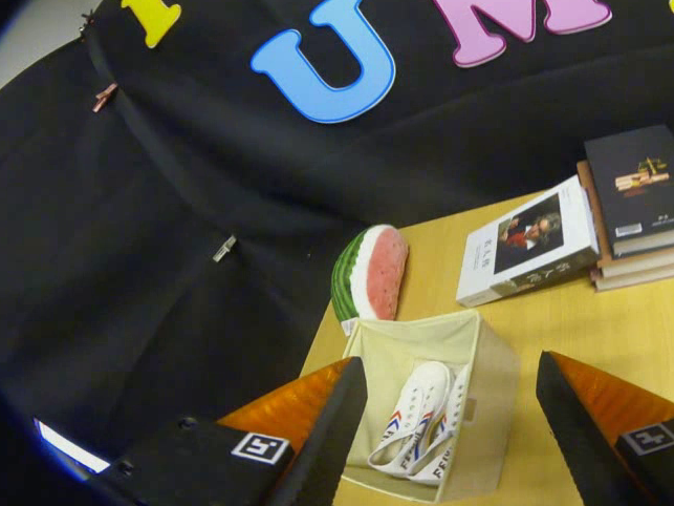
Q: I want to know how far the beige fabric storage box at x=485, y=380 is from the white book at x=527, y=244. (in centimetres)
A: 26.4 cm.
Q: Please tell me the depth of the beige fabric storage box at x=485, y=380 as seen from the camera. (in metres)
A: 0.347 m.
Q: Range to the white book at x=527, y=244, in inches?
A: 18.7 in.
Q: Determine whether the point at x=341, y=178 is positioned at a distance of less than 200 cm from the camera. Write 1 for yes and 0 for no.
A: 1
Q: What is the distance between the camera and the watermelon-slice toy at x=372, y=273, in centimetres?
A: 65.8 cm.
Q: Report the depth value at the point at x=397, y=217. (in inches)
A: 37.0 in.
